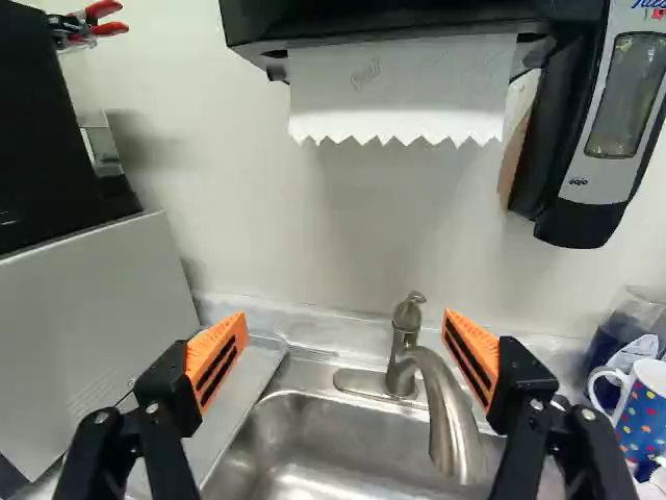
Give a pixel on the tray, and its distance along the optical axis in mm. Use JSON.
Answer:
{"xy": [231, 400], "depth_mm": 470}

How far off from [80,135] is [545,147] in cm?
67.1

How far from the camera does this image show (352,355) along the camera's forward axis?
0.570m

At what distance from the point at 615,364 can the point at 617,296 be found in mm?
124

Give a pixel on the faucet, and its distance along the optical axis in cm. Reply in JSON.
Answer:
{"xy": [450, 422], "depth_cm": 23.6}

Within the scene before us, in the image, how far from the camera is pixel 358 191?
455 mm

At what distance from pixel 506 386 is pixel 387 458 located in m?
0.494

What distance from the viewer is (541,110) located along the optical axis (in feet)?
1.078

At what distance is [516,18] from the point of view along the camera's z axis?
17.0cm

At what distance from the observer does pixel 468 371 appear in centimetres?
14.4

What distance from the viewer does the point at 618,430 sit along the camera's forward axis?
37.3cm

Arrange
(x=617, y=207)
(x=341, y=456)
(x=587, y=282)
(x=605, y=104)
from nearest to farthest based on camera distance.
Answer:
(x=605, y=104) < (x=617, y=207) < (x=587, y=282) < (x=341, y=456)

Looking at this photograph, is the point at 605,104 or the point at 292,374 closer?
the point at 605,104

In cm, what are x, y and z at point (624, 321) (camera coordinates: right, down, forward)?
(48.8, 10.5, 41.5)

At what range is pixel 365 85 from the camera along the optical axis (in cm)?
22.5

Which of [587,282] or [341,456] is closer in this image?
[587,282]

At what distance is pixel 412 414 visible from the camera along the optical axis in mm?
447

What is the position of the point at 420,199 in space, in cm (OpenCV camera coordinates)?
(13.8, -10.7, 43.7)

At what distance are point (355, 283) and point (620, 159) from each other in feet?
1.402
